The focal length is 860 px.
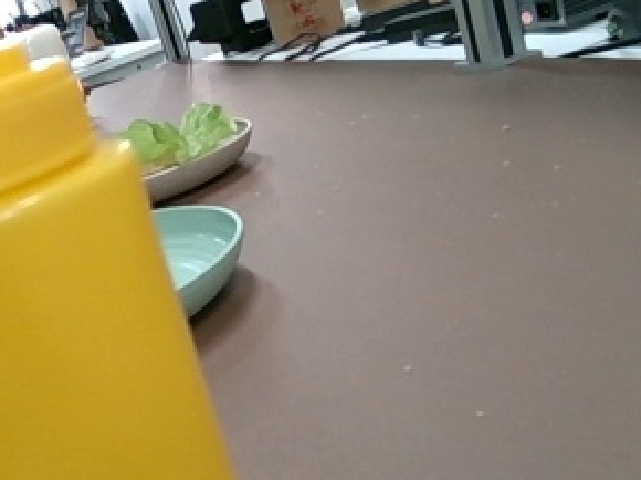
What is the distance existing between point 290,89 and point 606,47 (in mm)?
418

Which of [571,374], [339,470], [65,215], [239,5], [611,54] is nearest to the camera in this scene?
[65,215]

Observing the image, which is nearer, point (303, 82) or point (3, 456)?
point (3, 456)

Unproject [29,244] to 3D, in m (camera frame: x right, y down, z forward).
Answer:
(-0.034, 0.000, 0.095)

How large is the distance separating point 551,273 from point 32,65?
0.966 feet

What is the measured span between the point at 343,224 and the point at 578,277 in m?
0.168

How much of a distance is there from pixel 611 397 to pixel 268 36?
158.3 cm

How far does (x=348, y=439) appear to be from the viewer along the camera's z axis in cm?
28.4

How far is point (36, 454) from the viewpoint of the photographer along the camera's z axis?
0.330 ft

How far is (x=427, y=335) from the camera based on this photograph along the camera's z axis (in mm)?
342

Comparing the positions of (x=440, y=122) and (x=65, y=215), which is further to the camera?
(x=440, y=122)

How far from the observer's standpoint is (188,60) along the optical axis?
6.020ft

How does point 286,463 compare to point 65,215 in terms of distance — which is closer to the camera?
point 65,215

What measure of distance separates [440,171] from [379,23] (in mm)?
927

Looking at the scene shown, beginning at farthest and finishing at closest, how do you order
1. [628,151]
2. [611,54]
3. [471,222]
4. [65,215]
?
[611,54] → [628,151] → [471,222] → [65,215]

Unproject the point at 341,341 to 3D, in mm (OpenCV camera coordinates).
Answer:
(7, 41, 353)

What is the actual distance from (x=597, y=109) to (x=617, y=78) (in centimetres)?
7.8

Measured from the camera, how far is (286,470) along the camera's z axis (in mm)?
274

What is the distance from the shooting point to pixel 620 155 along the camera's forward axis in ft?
1.605

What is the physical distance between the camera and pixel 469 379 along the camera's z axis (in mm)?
303

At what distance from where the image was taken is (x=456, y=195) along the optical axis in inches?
19.46

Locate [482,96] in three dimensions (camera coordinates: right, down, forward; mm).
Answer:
(127, -115, 719)

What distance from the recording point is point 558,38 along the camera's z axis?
89.6 centimetres
